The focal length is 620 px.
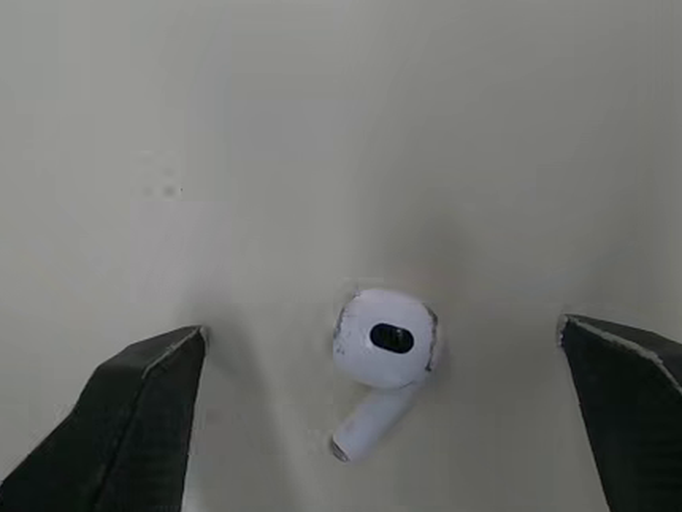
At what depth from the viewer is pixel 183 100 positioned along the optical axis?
0.098 meters

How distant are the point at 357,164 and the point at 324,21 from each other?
2.2 cm

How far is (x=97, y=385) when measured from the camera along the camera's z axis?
7.4 cm

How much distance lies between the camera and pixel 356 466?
0.109 m

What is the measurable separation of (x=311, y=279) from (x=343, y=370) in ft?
0.052

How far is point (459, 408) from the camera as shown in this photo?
10.4 centimetres

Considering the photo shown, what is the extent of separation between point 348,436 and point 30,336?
2.31 inches

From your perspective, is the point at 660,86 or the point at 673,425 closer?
the point at 673,425

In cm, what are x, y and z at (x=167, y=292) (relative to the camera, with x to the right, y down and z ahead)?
(-3.0, 0.6, 10.5)

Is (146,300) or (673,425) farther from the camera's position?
(146,300)

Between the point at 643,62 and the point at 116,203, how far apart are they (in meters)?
0.086

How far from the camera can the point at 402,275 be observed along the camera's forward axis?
101 millimetres

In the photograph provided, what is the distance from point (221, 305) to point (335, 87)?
1.59 inches

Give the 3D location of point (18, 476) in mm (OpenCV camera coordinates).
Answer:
(-32, 22, 61)

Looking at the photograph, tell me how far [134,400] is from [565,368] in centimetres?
6.9

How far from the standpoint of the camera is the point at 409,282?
0.101 metres

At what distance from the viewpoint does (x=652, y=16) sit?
9.3cm

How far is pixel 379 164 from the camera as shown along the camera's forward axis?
0.321 feet

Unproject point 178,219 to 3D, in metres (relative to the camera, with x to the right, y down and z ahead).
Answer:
(-0.027, -0.006, 0.103)

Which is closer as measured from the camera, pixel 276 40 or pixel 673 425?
pixel 673 425

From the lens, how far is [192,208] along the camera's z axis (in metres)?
0.102
